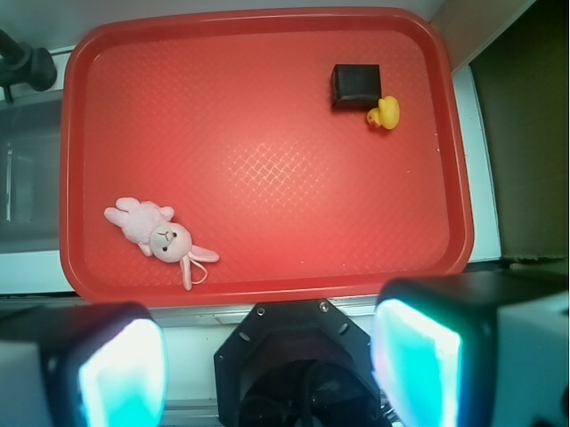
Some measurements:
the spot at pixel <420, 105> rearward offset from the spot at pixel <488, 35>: 73 mm
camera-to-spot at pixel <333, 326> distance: 262 mm
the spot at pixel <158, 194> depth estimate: 289 mm
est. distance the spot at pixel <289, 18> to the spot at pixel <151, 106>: 170 mm
